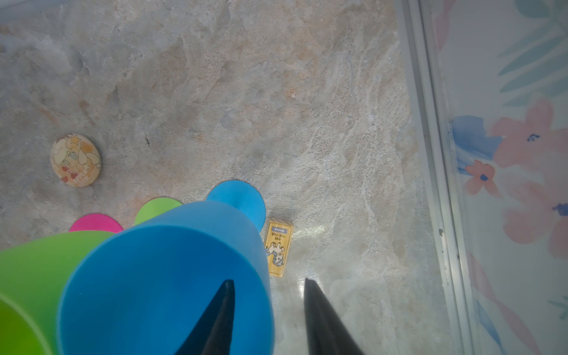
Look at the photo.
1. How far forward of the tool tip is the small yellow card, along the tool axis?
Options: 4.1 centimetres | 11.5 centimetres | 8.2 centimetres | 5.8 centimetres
11.5 centimetres
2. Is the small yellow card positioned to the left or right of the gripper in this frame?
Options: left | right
right
